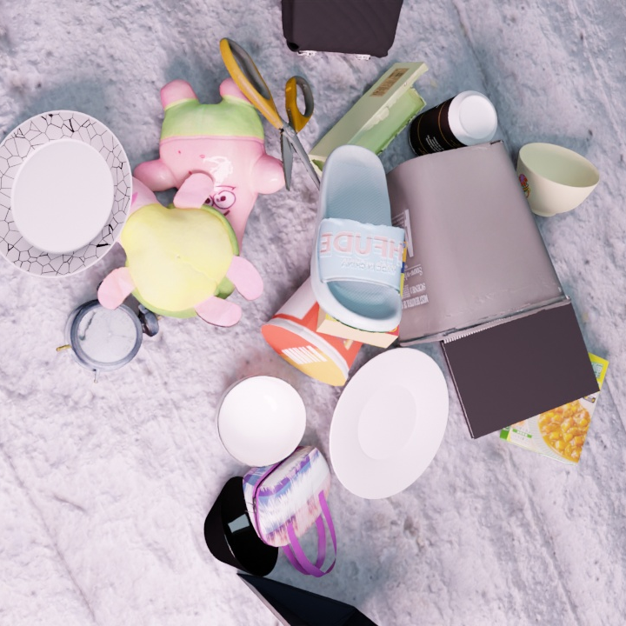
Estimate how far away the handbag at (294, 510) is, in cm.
101.9
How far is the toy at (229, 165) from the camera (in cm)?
96.7
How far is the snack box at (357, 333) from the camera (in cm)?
95.4
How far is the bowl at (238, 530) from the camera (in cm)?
98.3
